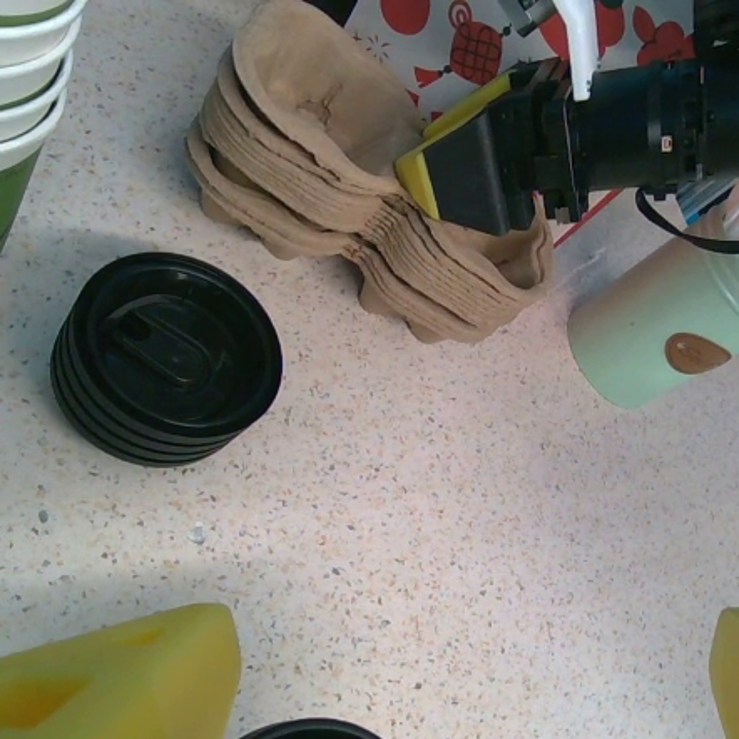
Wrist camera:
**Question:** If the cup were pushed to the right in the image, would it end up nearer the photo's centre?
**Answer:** no

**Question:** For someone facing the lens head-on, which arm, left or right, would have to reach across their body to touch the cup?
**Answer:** right

